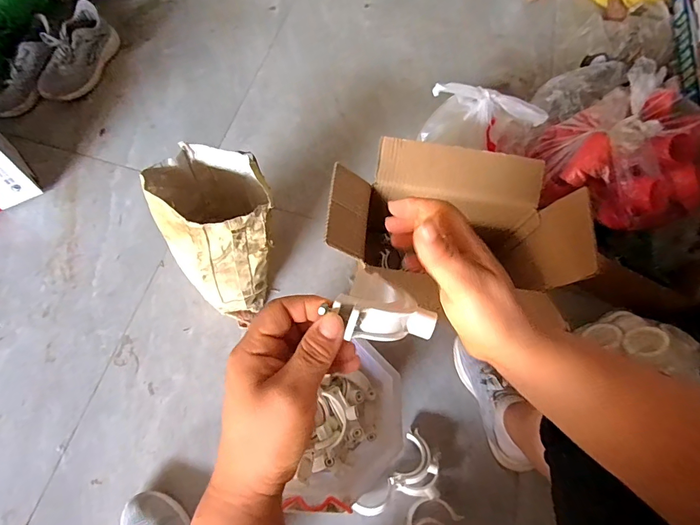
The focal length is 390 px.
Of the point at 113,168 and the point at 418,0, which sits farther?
the point at 418,0

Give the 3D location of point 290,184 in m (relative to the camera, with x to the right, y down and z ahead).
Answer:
(-0.150, -0.193, 0.967)

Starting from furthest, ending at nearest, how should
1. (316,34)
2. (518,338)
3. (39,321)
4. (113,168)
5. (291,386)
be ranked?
(316,34), (113,168), (39,321), (518,338), (291,386)

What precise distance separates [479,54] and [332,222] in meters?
0.938

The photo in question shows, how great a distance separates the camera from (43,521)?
1.997ft

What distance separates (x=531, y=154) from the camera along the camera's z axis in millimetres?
912

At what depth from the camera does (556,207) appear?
2.405 feet

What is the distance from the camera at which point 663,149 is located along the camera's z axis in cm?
74.6

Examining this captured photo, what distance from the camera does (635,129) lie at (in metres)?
0.722

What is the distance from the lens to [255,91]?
1.095m

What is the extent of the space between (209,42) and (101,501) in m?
1.207

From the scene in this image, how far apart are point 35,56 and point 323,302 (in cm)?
121.8

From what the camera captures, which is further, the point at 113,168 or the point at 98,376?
the point at 113,168

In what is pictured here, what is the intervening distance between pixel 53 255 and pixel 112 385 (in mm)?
343

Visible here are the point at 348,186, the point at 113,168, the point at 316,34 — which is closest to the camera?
the point at 348,186

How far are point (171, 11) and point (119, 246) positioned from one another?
34.61 inches

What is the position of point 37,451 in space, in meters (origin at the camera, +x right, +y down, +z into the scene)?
(-0.551, 0.334, 0.648)

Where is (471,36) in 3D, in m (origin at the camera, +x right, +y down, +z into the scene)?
(0.383, -0.719, 1.291)

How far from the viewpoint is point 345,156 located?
100.0 centimetres

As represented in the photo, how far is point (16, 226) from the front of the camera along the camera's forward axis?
2.854ft

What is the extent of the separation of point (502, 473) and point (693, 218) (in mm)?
628

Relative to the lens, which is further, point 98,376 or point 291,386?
point 98,376

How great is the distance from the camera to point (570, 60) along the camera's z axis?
4.047 feet
